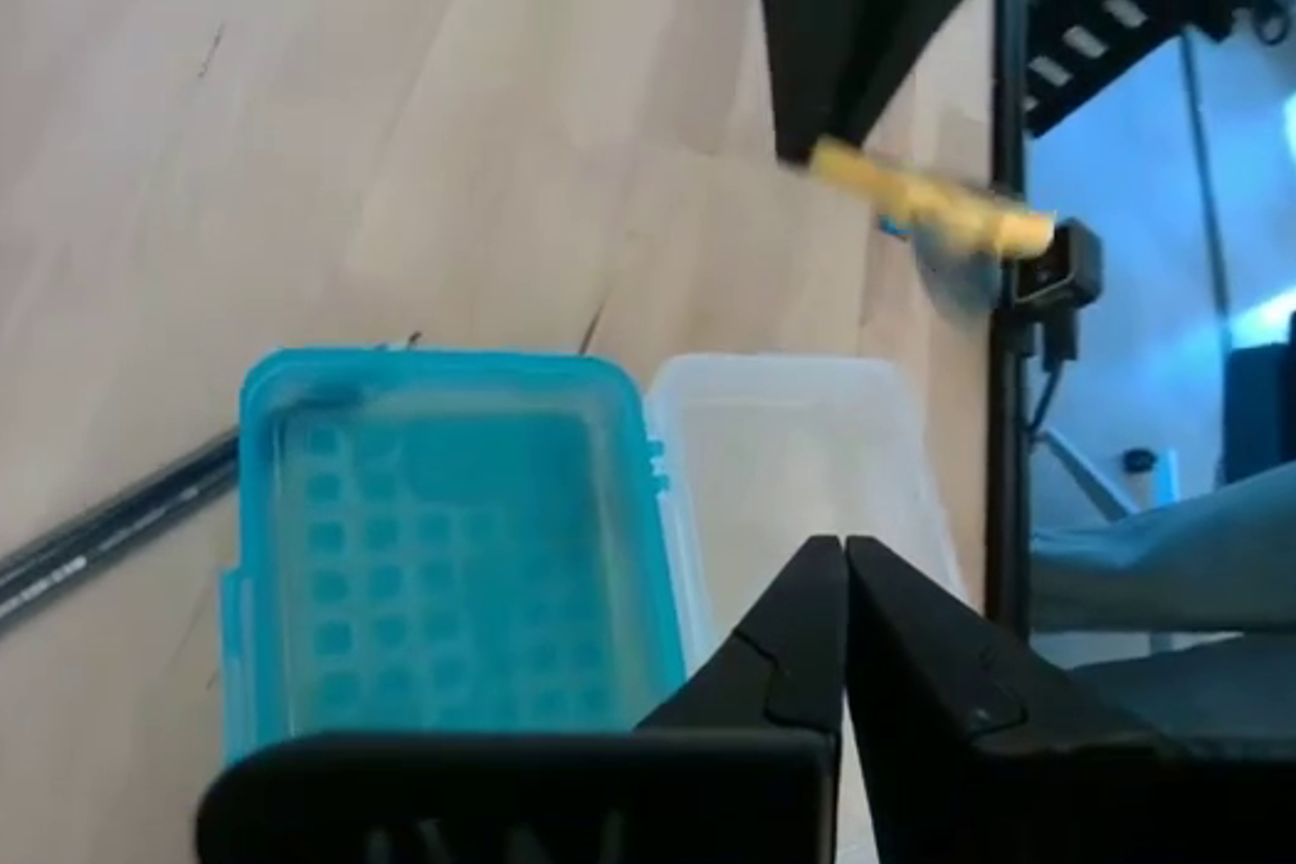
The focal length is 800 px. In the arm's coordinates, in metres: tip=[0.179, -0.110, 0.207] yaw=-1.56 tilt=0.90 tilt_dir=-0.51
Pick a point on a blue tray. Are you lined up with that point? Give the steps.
Blue tray: at (440, 549)
Going straight down, the gripper lands at: (468, 701)
Error right in the image ≈ -0.017 m
Error up in the image ≈ 0.052 m
Image right, in the arm's axes = (cos(yaw), sin(yaw)) = (cos(-1.56), sin(-1.56)) = (0.011, -1.000)
Image up, in the arm's axes = (-sin(yaw), cos(yaw)) = (1.000, 0.011)
Move = error right × image right + error up × image up = -0.017 × (0.011, -1.000) + 0.052 × (1.000, 0.011) = (0.052, 0.018) m
New position = tip + move = (0.179, -0.110) + (0.052, 0.018) = (0.231, -0.092) m
Distance to move = √(0.052² + 0.018²) = 0.055 m
Lined up (within 0.02 m)? 0.055 ≥ 0.02, so no
